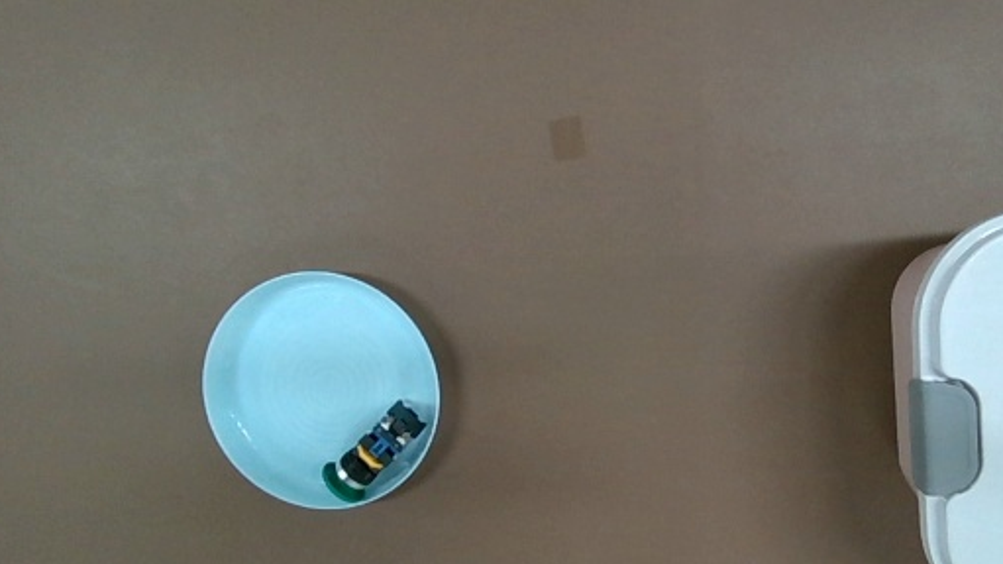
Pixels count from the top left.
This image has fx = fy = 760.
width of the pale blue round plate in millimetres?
184
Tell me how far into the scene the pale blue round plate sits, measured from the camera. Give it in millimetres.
590
